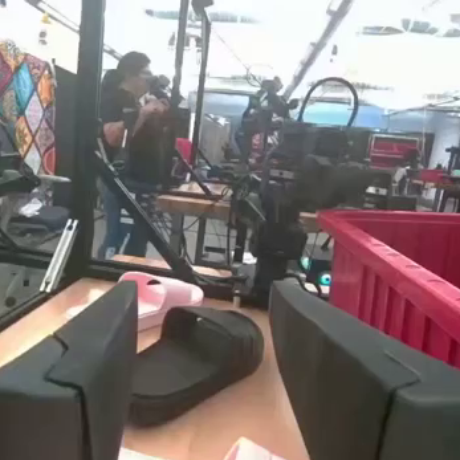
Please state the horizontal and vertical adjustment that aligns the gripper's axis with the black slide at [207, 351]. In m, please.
The gripper should go 0.04 meters right and 0.24 meters down.
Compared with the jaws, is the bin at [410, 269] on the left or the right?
I'm going with right.
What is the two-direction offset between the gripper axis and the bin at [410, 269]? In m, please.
Aligning the claw with the bin at [410, 269] in gripper coordinates takes 0.15 meters right and 0.06 meters down.
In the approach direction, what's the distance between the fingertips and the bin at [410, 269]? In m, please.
Around 0.16 meters forward.
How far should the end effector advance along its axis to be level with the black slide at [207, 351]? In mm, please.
Approx. 324 millimeters.
